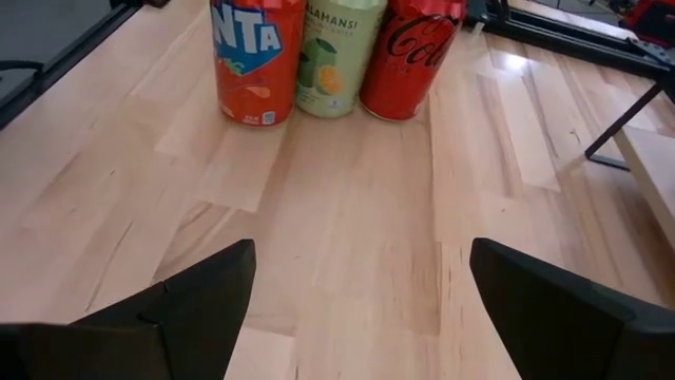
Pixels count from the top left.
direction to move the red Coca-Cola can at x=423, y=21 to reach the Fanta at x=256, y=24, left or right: left
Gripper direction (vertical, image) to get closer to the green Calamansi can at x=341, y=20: up.
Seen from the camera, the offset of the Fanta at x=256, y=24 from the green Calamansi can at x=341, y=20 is 2.2 inches left, 0.6 inches down and 1.0 inches back.
